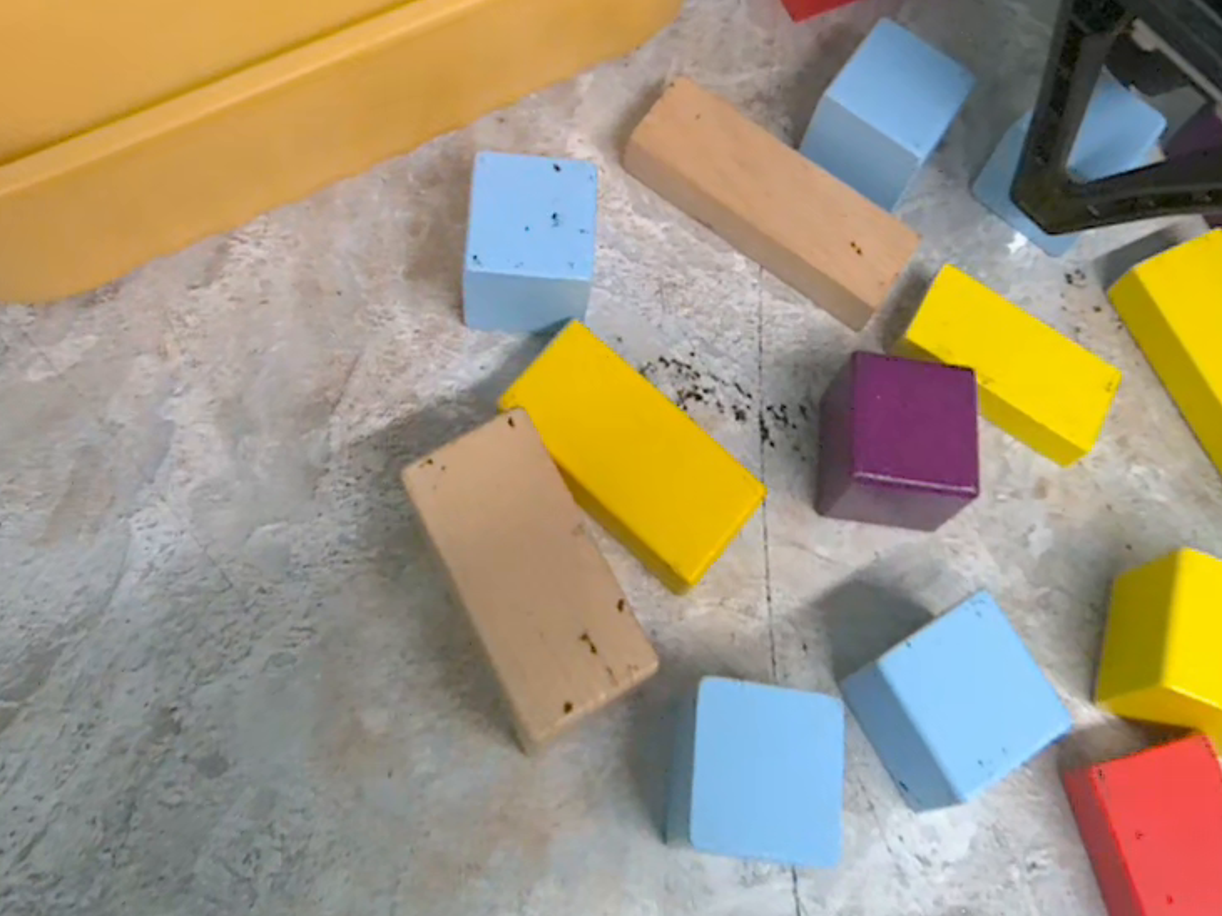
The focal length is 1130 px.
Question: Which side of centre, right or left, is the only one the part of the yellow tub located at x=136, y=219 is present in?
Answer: Left.

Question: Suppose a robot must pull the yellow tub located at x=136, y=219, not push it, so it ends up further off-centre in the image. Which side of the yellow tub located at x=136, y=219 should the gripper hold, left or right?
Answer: Left.

